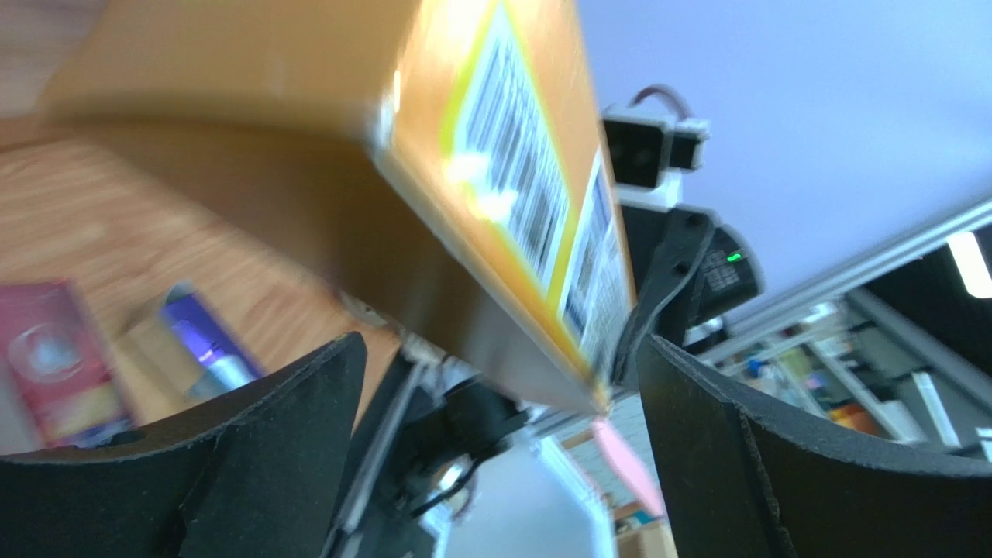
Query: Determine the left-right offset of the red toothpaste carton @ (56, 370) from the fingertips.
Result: 264 mm to the left to line up with the red toothpaste carton @ (56, 370).
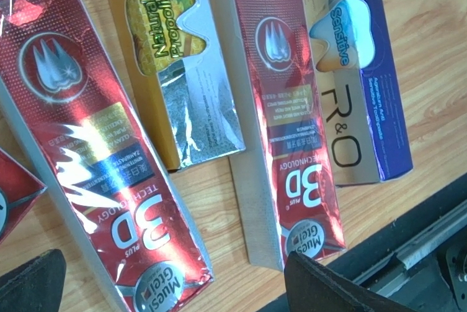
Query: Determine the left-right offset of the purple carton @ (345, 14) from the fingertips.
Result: 117 mm to the right to line up with the purple carton @ (345, 14).
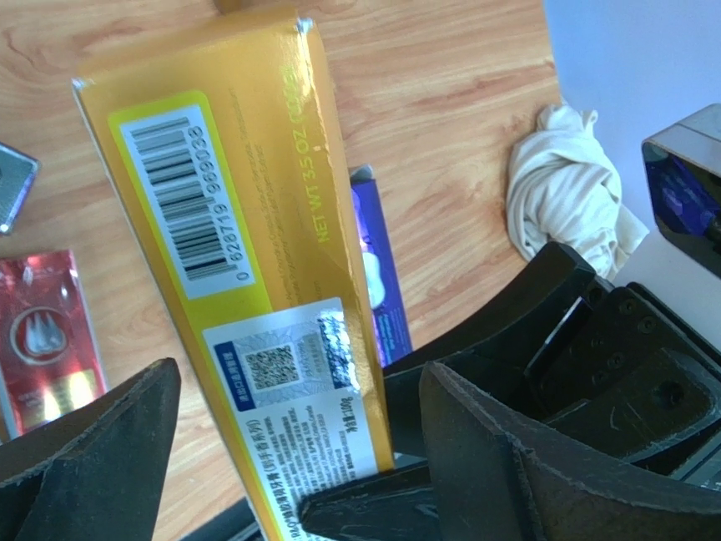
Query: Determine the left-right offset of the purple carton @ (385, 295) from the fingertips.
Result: 69 mm to the right to line up with the purple carton @ (385, 295).
